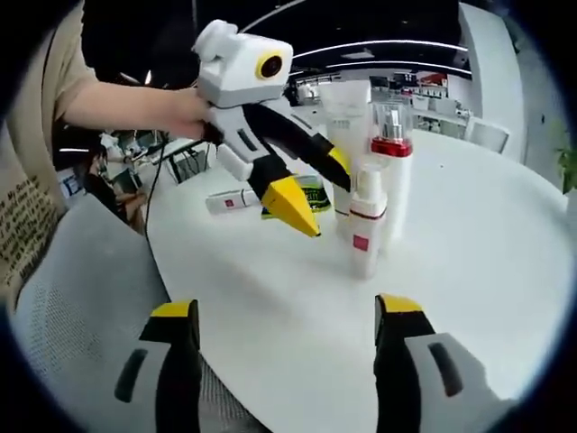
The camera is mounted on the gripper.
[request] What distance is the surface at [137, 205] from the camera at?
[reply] 121.8 cm
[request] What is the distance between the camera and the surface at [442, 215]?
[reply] 23.1 cm
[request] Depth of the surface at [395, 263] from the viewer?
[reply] 18.8 cm
